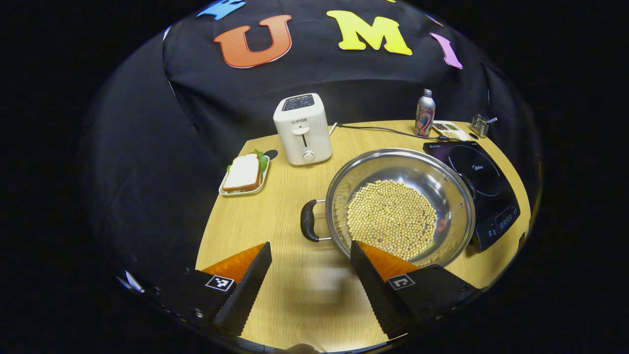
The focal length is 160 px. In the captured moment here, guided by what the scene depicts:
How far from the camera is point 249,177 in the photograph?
0.37 meters

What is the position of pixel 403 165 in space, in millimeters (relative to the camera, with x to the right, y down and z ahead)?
(189, -33, 292)

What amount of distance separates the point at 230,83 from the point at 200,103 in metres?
0.17

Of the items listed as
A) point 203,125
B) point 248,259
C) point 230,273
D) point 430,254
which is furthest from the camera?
point 203,125

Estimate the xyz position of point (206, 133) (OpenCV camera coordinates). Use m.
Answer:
(-0.481, -0.236, 0.563)

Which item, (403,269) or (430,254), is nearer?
(403,269)

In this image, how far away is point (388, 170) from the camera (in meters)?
0.31

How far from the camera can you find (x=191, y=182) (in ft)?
1.67

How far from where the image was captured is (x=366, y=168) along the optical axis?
29.9 cm

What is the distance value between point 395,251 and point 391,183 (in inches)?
6.51

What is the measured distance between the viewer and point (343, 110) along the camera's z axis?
1.849ft

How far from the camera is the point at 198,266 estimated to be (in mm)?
239

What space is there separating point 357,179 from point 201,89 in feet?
2.25

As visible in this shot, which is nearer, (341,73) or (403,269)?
(403,269)

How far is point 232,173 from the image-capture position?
0.40 m

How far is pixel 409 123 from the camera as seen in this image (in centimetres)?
49.6

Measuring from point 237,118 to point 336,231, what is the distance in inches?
24.60

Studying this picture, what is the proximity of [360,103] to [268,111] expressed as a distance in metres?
0.37

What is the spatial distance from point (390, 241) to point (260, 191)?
32.1 centimetres

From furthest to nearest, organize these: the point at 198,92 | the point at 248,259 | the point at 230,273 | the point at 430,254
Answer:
the point at 198,92
the point at 430,254
the point at 248,259
the point at 230,273

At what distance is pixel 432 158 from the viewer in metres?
0.25

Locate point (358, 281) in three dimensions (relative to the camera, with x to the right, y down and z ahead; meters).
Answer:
(0.072, 0.184, 0.194)

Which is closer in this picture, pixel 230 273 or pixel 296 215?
pixel 230 273
